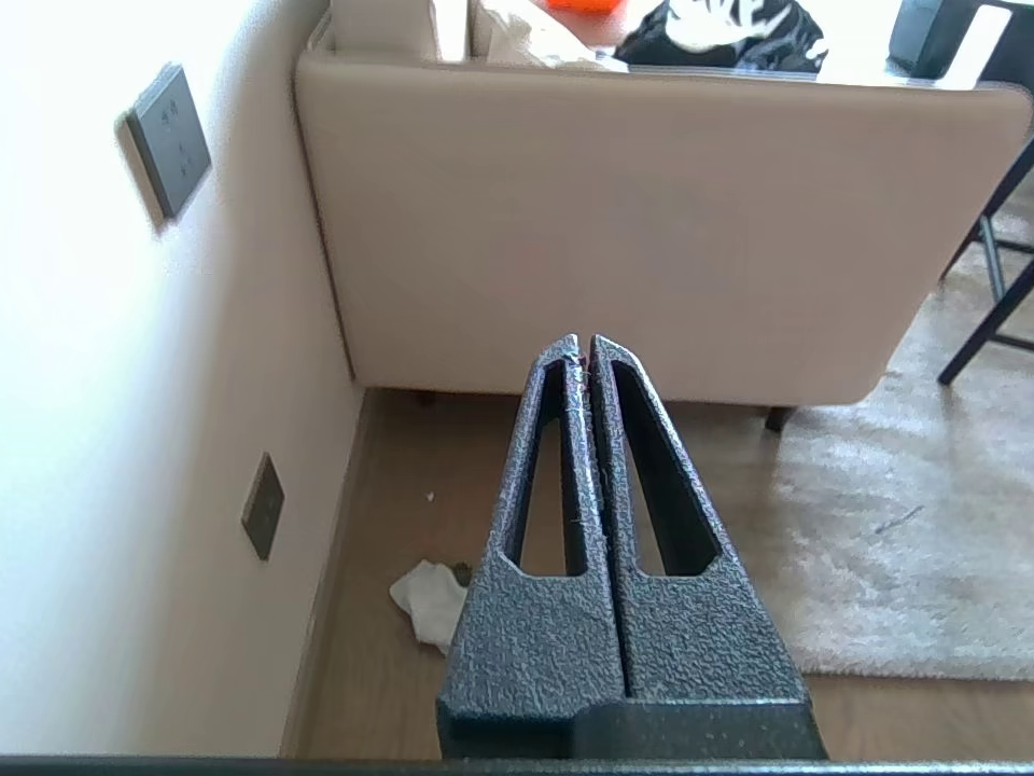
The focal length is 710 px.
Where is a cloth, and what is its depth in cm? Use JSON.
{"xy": [425, 598], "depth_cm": 103.8}
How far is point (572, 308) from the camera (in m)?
1.001
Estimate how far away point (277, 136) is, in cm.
73.2
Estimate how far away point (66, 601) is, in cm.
41.6
